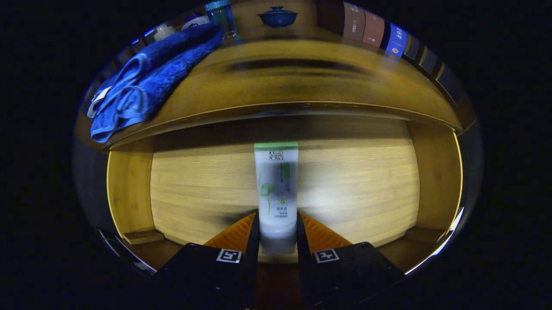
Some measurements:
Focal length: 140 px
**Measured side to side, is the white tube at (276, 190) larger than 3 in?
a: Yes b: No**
b

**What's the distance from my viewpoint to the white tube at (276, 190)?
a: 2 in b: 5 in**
b

